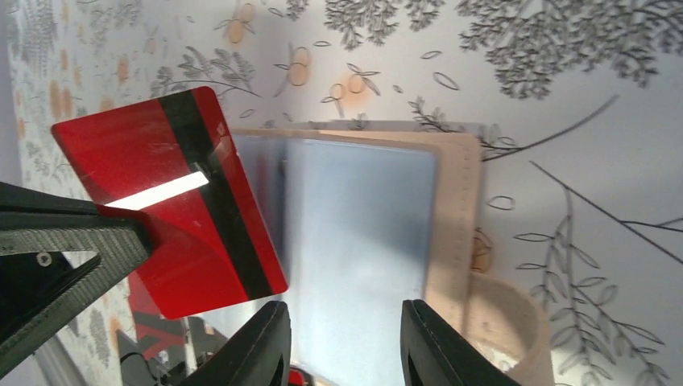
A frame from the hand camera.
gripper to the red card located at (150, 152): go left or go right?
left
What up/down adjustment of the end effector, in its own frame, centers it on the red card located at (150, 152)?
up: 36 mm
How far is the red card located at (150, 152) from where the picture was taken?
113 mm
